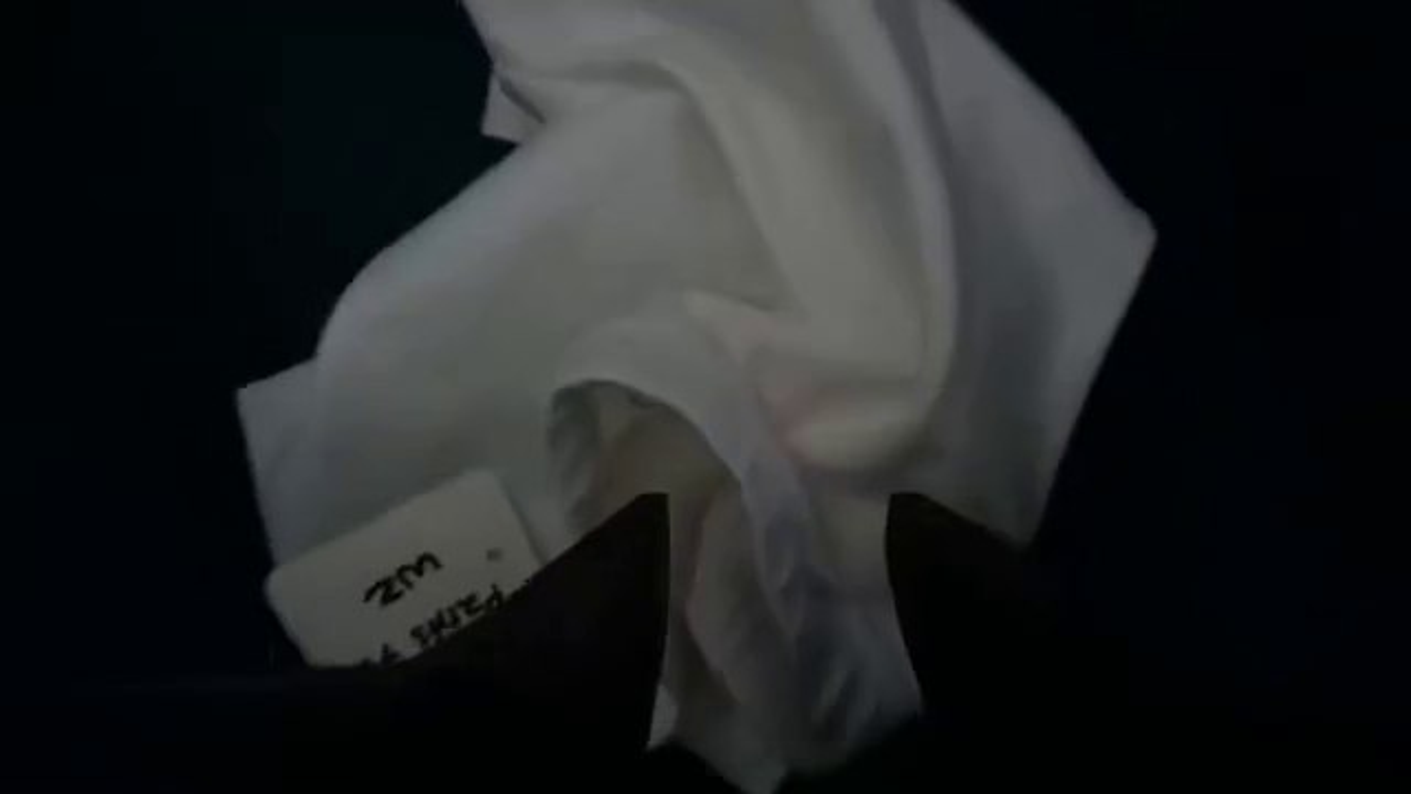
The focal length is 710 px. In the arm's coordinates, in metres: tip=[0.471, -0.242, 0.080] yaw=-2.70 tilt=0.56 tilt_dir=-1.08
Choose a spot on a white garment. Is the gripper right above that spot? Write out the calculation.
White garment: at (759, 477)
Spot straight below the gripper: (775, 523)
Offset right in the picture ≈ -0.003 m
Offset up in the picture ≈ 0.008 m
Picture right, in the arm's axes = (cos(yaw), sin(yaw)) = (cos(-2.70), sin(-2.70)) = (-0.904, -0.427)
Picture up, in the arm's axes = (-sin(yaw), cos(yaw)) = (0.427, -0.904)
Move = offset right × picture right + offset up × picture up = -0.003 × (-0.904, -0.427) + 0.008 × (0.427, -0.904) = (0.006, -0.006) m
New position = tip + move = (0.471, -0.242) + (0.006, -0.006) = (0.477, -0.248) m
Length of the move = √(0.006² + (-0.006)²) = 0.008 m
Lined up (within 0.02 m)? 0.008 < 0.02, so yes
